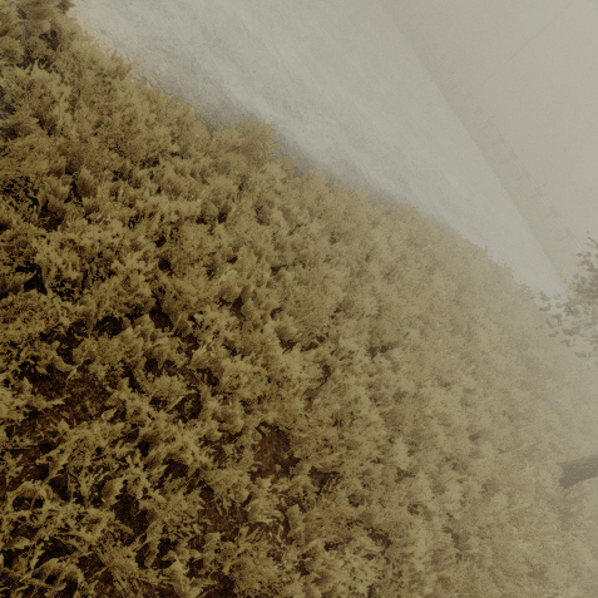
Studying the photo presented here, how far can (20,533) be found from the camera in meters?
2.79

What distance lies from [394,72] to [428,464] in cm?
2788

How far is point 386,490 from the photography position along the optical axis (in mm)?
5534

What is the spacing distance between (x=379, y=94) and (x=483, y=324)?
581 inches

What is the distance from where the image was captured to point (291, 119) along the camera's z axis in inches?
444

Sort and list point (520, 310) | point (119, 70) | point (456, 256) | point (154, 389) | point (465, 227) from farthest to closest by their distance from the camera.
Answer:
point (465, 227), point (520, 310), point (456, 256), point (119, 70), point (154, 389)

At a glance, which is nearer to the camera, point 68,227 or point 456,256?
point 68,227

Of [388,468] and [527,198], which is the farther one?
[527,198]

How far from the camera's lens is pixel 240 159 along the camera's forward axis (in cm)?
742

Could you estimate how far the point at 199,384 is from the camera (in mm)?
4449

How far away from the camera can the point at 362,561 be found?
4225 millimetres

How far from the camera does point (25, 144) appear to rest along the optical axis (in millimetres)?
4540

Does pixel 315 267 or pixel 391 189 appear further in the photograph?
pixel 391 189

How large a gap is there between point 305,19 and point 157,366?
2111 centimetres

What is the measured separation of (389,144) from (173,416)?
15365mm

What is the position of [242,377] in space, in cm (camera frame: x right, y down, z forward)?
(-65, 91, 446)

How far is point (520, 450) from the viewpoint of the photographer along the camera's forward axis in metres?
8.13

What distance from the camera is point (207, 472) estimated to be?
3.87 metres

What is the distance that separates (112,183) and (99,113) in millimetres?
1366

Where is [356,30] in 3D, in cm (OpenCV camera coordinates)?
(347, -1678, 2732)

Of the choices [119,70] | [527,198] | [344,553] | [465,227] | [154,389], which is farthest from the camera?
[527,198]

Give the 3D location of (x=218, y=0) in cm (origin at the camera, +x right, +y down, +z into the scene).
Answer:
(-262, -939, 1344)
